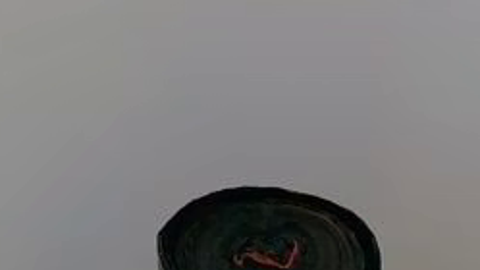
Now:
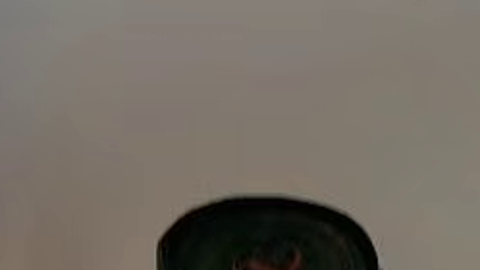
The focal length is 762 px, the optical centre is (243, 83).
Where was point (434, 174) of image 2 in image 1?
out of view
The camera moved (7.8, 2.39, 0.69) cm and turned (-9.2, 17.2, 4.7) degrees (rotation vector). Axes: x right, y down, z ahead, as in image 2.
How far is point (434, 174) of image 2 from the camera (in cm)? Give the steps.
Same point in image 1: out of view, so can't triangulate
Depth ≈ 41.0 cm
